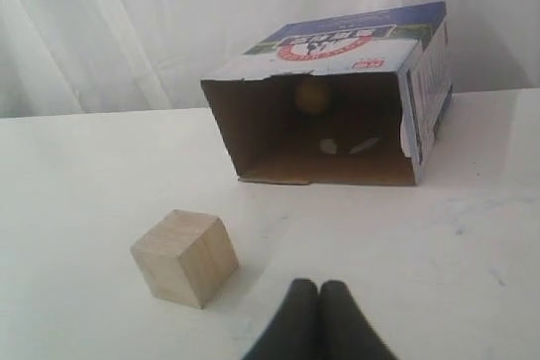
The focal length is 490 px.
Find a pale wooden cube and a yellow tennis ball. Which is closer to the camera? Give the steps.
Pale wooden cube: pixel (185, 258), depth: about 42.7 cm
Yellow tennis ball: pixel (313, 94), depth: about 72.6 cm
Comparison: 42.7 < 72.6
Answer: pale wooden cube
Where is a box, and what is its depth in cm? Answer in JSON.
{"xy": [371, 69], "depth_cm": 48.1}
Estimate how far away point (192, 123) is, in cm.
85.0
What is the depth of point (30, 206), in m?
0.720
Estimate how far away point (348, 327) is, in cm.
8.9
